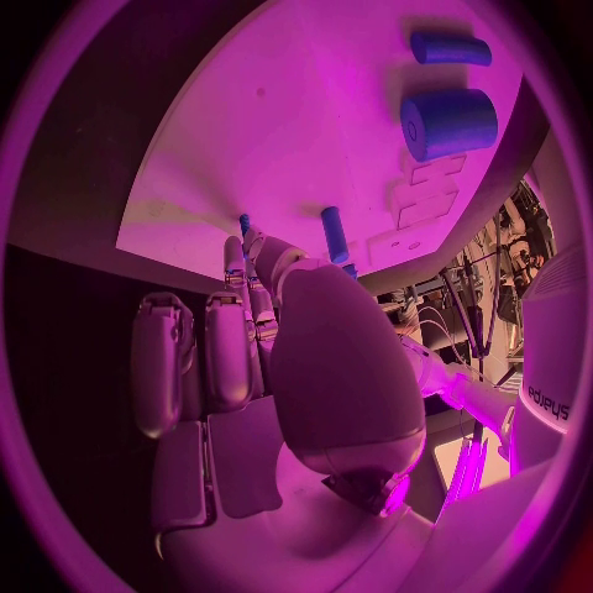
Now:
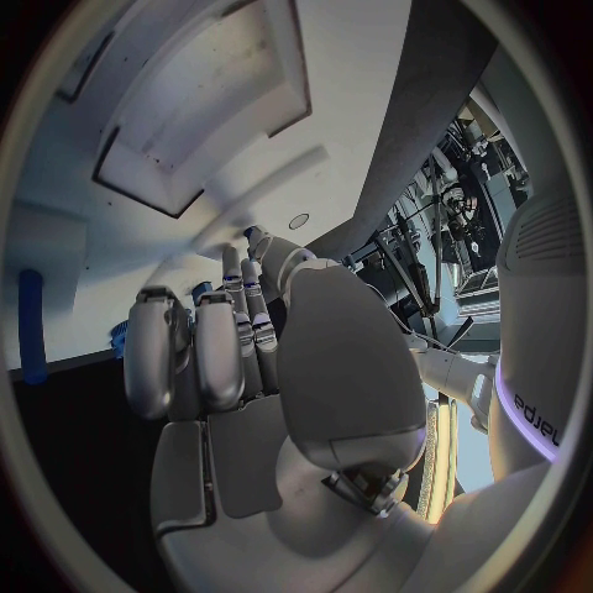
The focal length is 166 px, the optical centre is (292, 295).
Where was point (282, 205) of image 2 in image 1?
[413, 237]
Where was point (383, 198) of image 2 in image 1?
[457, 243]
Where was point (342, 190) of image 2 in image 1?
[437, 235]
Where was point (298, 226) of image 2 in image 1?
[410, 250]
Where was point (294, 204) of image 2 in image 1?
[417, 238]
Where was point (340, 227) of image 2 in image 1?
[425, 257]
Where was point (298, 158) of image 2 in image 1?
[428, 219]
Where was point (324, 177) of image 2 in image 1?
[434, 228]
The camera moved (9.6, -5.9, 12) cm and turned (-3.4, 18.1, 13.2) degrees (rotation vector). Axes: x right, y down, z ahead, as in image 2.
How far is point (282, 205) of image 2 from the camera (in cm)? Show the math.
In image 1: (413, 237)
Lens distortion: too large to triangulate
Estimated depth ≈ 12.3 cm
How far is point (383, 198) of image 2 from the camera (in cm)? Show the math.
In image 1: (457, 243)
Lens distortion: too large to triangulate
Estimated depth ≈ 23.8 cm
